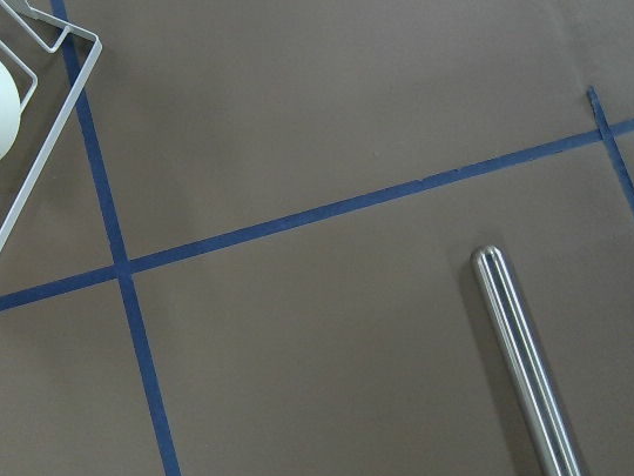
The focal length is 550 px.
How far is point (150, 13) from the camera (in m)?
0.43
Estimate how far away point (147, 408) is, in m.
0.38
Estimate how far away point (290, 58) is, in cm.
43.5
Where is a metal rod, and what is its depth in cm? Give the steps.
Pixel: (527, 368)
Endpoints: (510, 370), (542, 359)
Size in the image = sqrt((542 - 510)**2 + (370 - 359)**2) = 34 px
Actual size ~ 2.6 cm
Distance from the camera = focal length * actual size / size in the image = 550 * 2.6 / 34 = 42.1 cm
